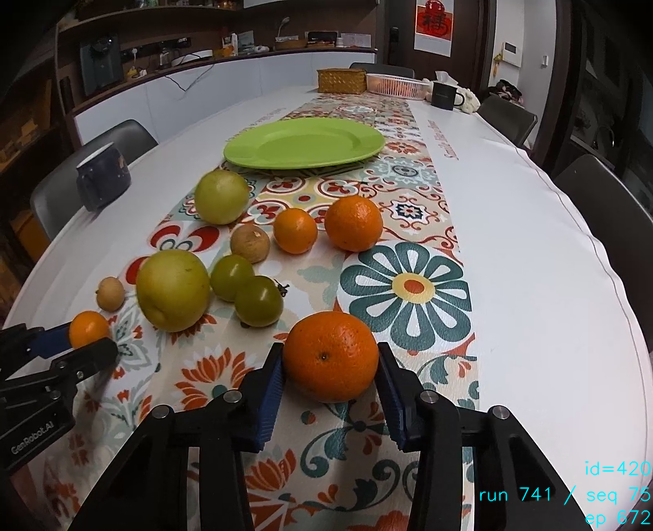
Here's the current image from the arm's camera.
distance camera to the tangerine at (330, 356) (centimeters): 9
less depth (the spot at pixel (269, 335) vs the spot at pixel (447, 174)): spot at pixel (269, 335)
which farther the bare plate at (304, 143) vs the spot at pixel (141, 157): spot at pixel (141, 157)
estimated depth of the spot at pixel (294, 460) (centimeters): 10
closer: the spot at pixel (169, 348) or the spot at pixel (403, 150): spot at pixel (169, 348)
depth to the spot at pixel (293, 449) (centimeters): 10
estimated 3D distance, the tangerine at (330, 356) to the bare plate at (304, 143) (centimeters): 32
